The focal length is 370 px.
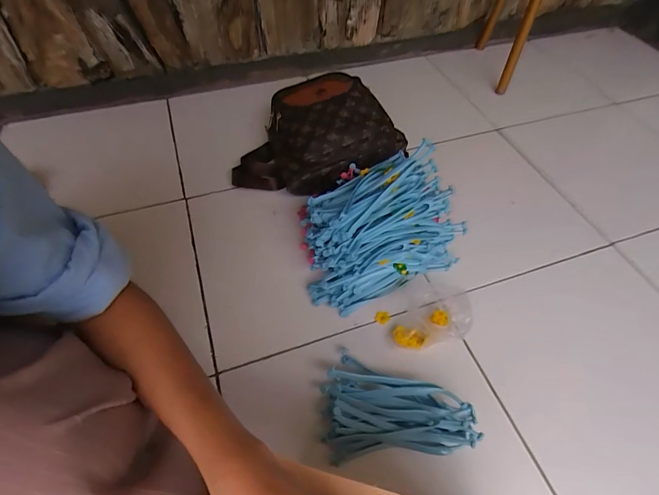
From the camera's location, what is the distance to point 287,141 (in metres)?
0.738

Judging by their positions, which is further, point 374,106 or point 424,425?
point 374,106

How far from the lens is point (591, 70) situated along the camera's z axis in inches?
47.45

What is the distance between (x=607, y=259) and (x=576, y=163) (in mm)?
548

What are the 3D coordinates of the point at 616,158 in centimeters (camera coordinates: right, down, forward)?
(87.4, -27.2, 113.4)

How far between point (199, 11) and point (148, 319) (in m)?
0.826

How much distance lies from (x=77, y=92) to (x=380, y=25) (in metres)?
0.803

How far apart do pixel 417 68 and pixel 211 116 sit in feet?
2.041

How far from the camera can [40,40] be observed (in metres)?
0.786

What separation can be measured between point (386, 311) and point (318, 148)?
0.326 meters

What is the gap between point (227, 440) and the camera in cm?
24.6

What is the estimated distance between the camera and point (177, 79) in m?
0.927

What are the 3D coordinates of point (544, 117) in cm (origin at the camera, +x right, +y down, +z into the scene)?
(60.0, -36.3, 103.7)

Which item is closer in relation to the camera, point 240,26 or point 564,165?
point 240,26

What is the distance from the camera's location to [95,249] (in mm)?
270

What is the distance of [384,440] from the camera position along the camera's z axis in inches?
20.35

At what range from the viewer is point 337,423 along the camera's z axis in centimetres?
51.5

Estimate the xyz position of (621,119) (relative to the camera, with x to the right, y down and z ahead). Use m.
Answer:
(0.842, -0.367, 1.072)

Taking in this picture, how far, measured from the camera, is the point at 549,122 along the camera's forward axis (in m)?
1.042

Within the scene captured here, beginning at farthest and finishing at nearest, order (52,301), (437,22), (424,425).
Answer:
(437,22), (424,425), (52,301)

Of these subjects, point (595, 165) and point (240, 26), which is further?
point (595, 165)

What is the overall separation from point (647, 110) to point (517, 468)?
1084mm

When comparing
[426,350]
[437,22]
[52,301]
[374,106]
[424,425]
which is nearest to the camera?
[52,301]
